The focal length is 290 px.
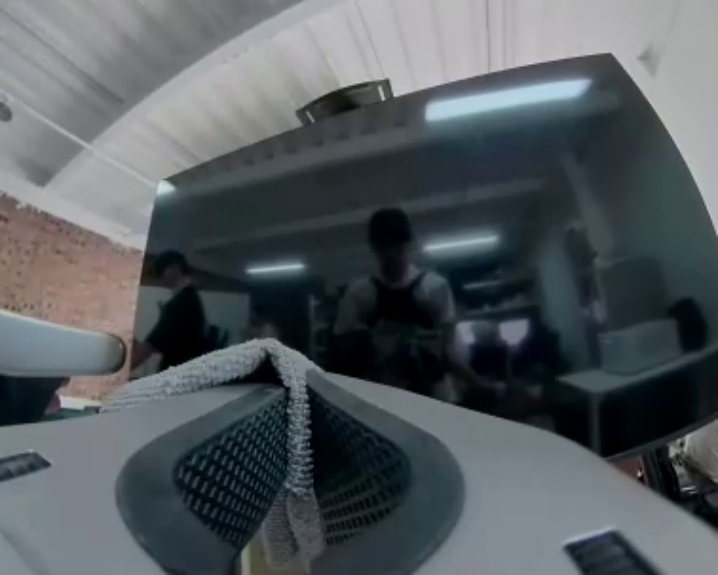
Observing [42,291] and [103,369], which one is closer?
[103,369]

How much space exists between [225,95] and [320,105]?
5.718 feet

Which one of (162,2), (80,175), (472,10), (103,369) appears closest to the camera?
(103,369)

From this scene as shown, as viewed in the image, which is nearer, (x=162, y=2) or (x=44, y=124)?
(x=162, y=2)

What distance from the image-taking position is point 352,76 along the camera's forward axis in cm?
178.6

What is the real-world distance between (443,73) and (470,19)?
479 millimetres

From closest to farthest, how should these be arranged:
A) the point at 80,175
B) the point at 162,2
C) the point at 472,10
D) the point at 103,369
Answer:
the point at 103,369 → the point at 162,2 → the point at 472,10 → the point at 80,175

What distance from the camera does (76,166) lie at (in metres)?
1.961

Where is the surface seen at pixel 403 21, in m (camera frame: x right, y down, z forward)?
(0.376, -1.678, 1.374)

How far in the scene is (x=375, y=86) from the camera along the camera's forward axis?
652mm

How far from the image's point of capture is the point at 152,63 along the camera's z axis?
4.254 ft

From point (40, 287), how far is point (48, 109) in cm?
210.5

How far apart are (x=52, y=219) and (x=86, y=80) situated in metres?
2.134

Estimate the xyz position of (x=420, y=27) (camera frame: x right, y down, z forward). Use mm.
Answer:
(499, -1678, 1427)

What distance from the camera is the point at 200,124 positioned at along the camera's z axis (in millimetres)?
1992

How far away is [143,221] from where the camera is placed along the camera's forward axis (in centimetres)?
329.4

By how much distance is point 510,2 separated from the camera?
1.235 meters

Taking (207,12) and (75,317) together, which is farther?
(75,317)

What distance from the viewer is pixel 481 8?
1290 mm

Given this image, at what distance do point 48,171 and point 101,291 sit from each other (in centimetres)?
173.7

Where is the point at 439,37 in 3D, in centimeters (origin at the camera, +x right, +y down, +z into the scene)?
(64.6, -166.8, 150.6)

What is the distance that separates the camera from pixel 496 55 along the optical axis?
1.677 m

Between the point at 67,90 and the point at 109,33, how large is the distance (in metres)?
0.784
